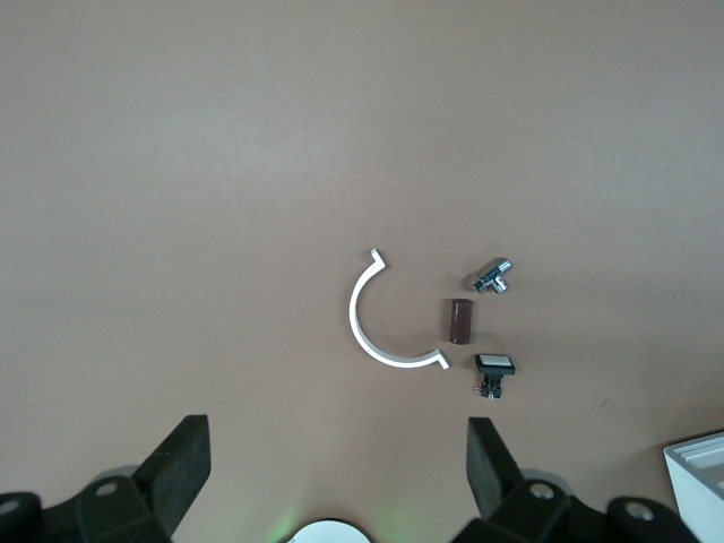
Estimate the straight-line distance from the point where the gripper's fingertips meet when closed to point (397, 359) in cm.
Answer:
48.7

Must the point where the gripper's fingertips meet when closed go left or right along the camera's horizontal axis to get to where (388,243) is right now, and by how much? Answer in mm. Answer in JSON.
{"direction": "right", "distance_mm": 43}

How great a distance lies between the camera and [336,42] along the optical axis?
22.92 inches

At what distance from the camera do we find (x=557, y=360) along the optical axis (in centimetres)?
64.0

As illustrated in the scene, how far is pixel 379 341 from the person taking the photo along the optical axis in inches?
25.56

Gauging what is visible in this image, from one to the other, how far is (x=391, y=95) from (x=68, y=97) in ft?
1.491

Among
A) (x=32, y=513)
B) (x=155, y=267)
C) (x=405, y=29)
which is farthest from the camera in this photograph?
(x=155, y=267)

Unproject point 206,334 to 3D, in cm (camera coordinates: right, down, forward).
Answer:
(-24.0, 8.7, 66.1)

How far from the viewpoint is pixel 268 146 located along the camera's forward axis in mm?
610

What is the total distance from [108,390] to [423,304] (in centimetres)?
51.1

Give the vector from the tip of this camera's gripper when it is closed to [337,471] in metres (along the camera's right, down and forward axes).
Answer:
(-0.034, 0.245, 0.524)

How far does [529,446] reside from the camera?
2.183 ft

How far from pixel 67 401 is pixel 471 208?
692mm

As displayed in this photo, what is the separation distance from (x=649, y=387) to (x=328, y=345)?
478mm

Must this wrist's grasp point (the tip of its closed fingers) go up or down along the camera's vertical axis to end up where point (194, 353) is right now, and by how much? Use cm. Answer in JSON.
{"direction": "down", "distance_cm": 5.5}

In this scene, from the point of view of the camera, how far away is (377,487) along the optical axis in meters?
0.689

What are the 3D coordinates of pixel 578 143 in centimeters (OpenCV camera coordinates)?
(28.8, -18.0, 58.8)

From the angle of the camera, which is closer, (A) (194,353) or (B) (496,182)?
(B) (496,182)

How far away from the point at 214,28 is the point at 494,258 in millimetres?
496

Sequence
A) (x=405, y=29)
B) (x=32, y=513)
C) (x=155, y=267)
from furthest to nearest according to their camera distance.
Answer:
(x=155, y=267)
(x=405, y=29)
(x=32, y=513)

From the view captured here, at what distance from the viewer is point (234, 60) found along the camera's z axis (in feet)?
1.944

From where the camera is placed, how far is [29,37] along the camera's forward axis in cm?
60.1

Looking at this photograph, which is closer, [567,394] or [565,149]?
[565,149]

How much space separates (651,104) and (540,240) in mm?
225

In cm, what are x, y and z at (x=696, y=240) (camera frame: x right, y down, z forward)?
(45.8, -5.0, 60.2)

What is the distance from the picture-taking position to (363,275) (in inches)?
24.39
